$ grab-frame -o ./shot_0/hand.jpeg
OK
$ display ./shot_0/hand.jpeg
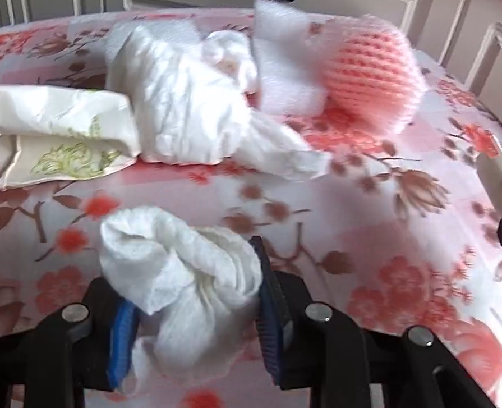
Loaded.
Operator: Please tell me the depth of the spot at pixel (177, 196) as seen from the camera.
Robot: about 0.195 meters
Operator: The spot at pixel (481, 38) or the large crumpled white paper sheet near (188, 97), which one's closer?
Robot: the large crumpled white paper sheet near (188, 97)
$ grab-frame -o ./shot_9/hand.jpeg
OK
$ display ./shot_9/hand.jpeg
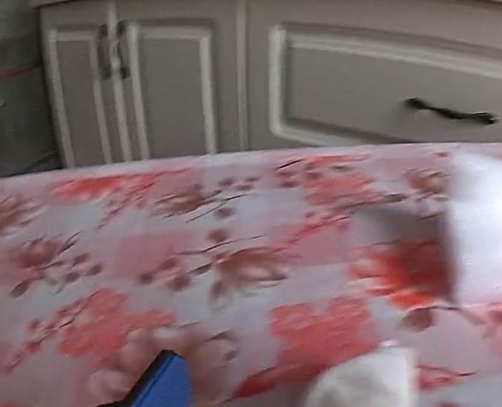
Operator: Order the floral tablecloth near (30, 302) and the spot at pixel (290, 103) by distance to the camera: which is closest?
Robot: the floral tablecloth near (30, 302)
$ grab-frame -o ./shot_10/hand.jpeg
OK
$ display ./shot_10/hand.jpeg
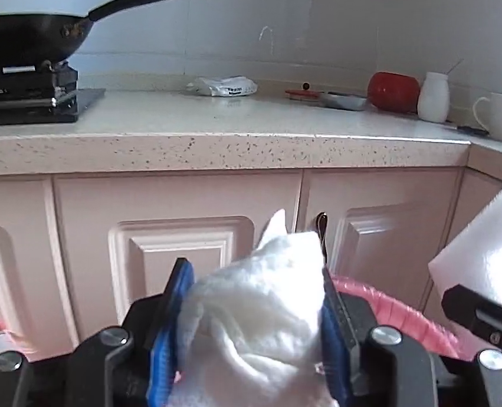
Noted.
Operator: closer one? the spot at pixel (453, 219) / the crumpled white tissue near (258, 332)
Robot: the crumpled white tissue near (258, 332)
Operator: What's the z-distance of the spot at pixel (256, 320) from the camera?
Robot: about 0.094 meters
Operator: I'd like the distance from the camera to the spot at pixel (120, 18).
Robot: about 0.775 meters
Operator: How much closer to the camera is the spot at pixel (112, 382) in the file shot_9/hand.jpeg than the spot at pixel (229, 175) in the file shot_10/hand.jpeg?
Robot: 0.174 meters
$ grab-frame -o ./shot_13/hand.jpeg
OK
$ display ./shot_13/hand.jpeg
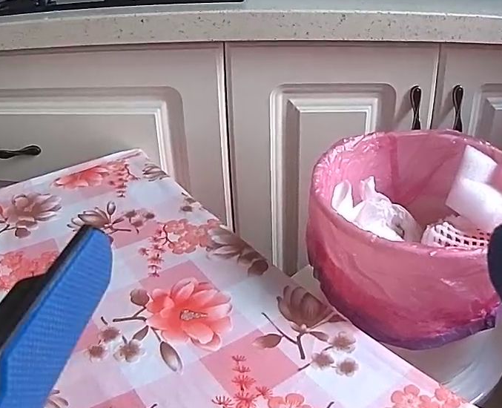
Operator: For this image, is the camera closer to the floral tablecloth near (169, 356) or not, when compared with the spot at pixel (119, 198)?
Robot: yes
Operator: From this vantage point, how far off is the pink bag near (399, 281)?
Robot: about 0.352 meters
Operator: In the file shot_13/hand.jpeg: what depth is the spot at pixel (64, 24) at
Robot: about 0.532 meters
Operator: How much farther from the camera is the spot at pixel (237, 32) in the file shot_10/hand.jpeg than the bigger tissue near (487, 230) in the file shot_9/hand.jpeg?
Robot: 0.616 meters
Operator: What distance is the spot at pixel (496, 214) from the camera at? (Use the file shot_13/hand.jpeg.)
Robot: about 0.404 meters
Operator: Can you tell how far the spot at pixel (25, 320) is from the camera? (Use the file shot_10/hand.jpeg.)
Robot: about 0.397 meters
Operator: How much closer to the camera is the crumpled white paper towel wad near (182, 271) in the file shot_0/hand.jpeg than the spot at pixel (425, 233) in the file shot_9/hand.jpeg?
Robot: 0.236 meters
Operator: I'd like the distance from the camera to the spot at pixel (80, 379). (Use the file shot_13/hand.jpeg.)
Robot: about 0.324 meters
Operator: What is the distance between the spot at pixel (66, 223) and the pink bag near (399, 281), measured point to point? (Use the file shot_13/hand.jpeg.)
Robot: about 0.359 meters
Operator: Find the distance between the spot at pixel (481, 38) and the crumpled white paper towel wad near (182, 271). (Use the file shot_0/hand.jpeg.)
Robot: about 0.663 meters
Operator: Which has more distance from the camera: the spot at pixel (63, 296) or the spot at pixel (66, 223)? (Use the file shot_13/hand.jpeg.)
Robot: the spot at pixel (66, 223)
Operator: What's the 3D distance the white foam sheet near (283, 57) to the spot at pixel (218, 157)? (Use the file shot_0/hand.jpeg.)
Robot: about 0.123 meters
